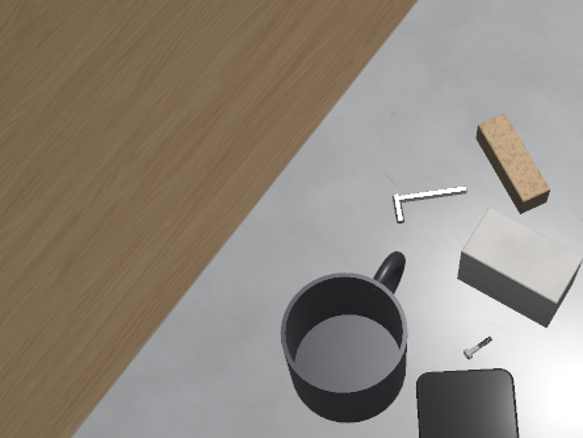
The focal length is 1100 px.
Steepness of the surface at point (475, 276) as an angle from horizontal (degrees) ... 90°
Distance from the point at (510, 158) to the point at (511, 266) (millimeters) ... 103mm
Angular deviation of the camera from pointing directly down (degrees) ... 25°
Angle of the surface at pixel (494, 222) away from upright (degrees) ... 90°
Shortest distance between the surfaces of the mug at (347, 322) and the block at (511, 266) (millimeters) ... 39mm
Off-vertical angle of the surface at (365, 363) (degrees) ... 90°
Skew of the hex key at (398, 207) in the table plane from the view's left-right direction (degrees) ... 7°
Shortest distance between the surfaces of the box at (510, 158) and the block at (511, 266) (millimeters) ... 30mm
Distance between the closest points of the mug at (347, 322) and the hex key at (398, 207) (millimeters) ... 52mm
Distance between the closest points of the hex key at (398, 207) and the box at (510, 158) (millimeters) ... 27mm
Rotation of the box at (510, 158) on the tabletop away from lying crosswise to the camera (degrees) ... 66°
